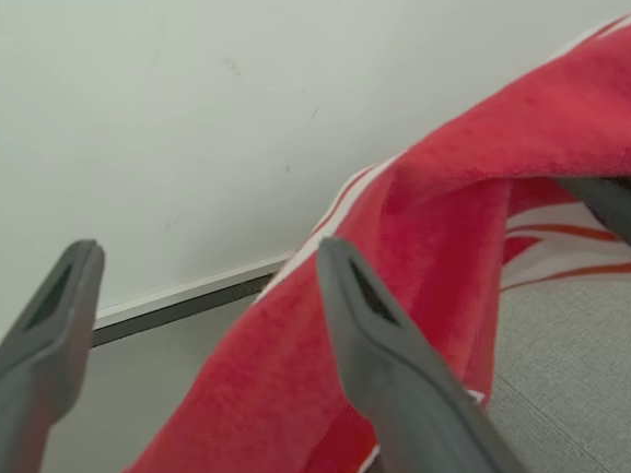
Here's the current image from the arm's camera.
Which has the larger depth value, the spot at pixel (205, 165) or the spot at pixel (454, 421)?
The spot at pixel (205, 165)

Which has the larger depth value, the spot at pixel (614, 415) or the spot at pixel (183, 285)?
The spot at pixel (183, 285)

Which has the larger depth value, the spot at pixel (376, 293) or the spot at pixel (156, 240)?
The spot at pixel (156, 240)

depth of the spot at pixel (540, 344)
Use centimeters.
52.8 centimetres

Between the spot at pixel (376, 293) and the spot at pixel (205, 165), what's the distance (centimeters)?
69.2 centimetres

